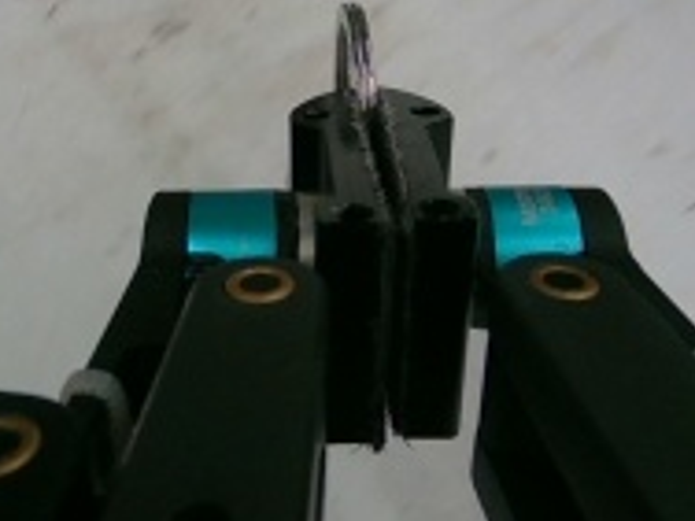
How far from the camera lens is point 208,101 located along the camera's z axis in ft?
0.599

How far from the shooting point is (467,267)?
0.089m

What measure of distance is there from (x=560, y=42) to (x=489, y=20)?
18 millimetres

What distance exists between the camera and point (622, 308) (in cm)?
7.5

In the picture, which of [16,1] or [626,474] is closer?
[626,474]

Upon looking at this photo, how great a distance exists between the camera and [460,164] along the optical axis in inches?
7.00

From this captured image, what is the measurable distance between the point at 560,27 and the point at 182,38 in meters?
0.092

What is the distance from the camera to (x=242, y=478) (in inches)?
2.18

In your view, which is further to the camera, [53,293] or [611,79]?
[611,79]

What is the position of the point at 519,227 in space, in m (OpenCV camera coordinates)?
(0.019, -0.004, 0.092)

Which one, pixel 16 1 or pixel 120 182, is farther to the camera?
pixel 16 1

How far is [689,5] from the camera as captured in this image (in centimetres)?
20.1

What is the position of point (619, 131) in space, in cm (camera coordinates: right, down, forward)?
(6.1, -3.0, 18.4)

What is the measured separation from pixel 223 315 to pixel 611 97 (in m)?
0.142

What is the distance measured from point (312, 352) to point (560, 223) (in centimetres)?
3.7

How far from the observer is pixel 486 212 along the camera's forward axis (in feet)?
0.306

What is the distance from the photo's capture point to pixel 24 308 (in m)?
0.159

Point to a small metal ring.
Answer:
(356, 53)
